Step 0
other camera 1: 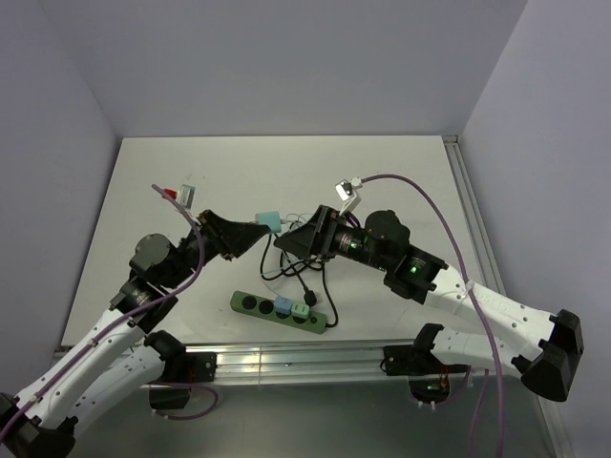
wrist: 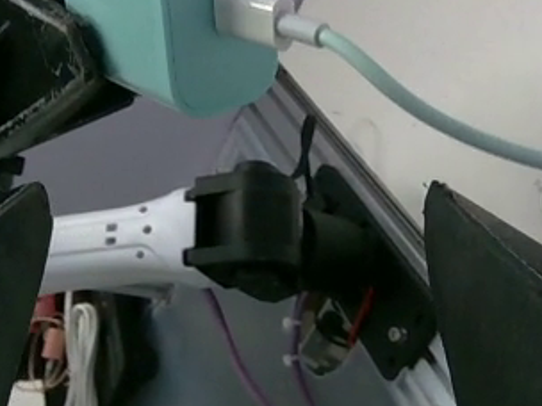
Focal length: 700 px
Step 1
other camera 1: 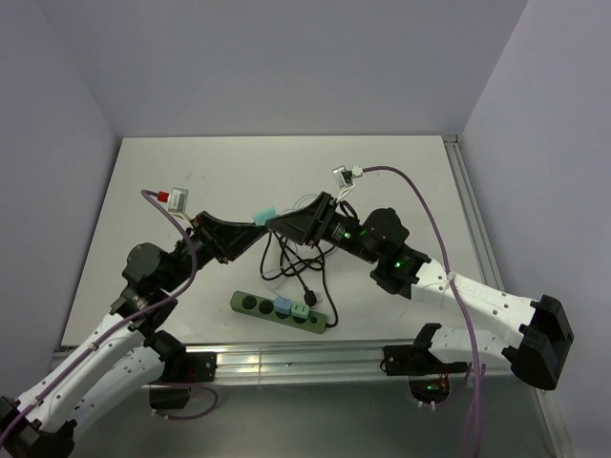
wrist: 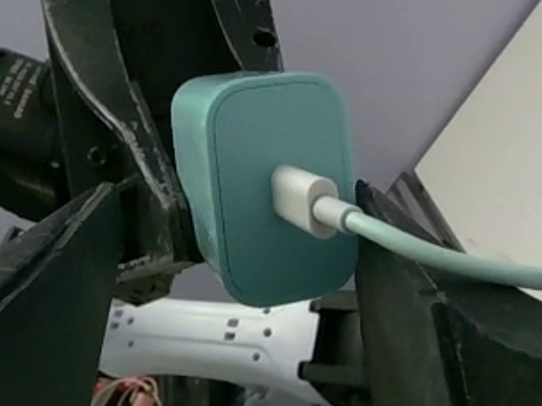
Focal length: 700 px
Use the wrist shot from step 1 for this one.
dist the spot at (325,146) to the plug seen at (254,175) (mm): 15
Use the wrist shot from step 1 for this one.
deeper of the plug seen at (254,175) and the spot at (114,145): spot at (114,145)
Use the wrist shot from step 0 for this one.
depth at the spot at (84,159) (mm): 801
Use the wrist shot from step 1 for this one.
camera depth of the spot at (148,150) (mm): 176
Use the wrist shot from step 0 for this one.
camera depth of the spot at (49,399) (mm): 1174
